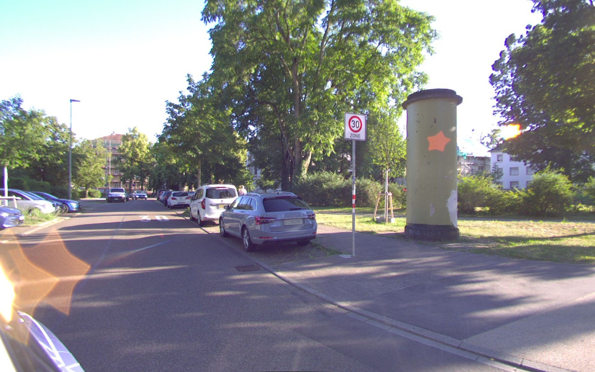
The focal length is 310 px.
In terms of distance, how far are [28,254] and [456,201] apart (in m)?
11.0

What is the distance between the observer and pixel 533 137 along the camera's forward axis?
44.5 metres

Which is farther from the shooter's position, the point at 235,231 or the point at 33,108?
the point at 33,108

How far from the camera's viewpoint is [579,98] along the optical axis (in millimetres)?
10252

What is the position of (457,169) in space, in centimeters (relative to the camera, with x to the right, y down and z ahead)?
(469, -42, 883)

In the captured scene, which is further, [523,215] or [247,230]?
[523,215]

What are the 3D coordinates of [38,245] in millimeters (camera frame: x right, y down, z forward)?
(-7123, 1644, 8652)

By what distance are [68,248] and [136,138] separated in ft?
257

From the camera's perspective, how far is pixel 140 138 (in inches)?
3048

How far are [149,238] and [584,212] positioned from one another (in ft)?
68.1

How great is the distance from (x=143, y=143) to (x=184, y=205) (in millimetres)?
59865

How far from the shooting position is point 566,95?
10581mm

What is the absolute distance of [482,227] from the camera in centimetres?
1184

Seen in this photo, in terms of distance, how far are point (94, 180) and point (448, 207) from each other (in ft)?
200

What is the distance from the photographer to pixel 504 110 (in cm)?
4896

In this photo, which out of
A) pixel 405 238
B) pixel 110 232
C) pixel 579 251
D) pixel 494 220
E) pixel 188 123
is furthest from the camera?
pixel 188 123

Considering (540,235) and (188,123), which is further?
(188,123)

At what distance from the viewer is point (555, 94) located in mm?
10736

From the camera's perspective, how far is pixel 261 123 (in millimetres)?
35652

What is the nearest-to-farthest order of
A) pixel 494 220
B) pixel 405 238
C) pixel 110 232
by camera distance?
pixel 405 238, pixel 110 232, pixel 494 220

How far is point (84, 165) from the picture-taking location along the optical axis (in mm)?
54764

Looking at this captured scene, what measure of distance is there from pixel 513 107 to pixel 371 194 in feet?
144

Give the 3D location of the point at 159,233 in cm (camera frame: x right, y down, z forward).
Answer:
(-480, 169, 1114)
